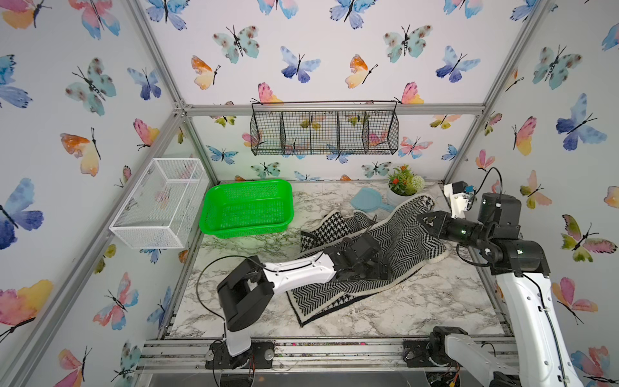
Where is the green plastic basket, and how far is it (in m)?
(232, 209), 1.123 m
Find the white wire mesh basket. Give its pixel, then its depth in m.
(170, 194), 0.922 m
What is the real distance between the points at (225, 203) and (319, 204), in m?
0.44
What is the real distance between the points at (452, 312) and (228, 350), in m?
0.73
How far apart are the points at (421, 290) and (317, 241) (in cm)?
42.8
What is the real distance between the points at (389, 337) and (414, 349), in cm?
7.9
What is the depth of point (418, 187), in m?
1.01
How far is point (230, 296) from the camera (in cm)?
48.8
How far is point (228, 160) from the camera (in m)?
1.17
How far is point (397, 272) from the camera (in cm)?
83.7
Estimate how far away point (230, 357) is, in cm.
62.0
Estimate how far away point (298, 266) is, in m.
0.52
